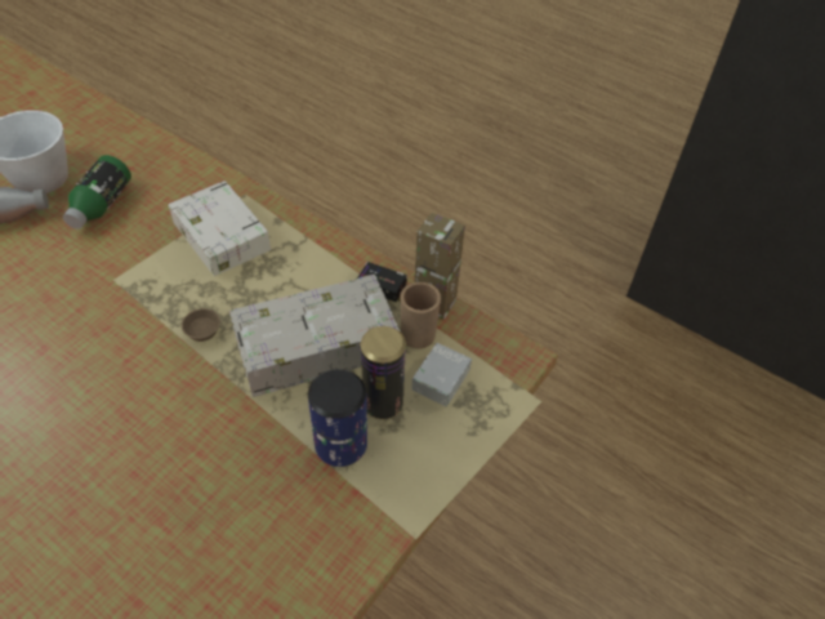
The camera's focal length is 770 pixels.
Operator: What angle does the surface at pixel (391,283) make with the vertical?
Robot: 89°.
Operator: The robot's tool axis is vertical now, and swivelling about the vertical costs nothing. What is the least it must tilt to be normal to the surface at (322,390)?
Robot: 0°.
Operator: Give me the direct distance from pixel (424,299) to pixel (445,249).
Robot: 9.3cm.
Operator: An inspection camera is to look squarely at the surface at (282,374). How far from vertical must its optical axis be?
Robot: 90°.
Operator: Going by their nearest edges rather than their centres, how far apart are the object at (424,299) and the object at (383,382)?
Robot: 6.9cm.
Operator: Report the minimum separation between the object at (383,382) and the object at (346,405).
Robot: 2.0cm.
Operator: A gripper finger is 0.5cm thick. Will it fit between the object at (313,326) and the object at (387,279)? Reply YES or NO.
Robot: YES.
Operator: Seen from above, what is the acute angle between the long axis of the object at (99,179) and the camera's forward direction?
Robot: 13°.
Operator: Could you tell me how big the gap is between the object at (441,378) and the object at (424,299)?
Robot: 1.6cm.
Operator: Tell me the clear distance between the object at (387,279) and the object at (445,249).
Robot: 2.5cm.
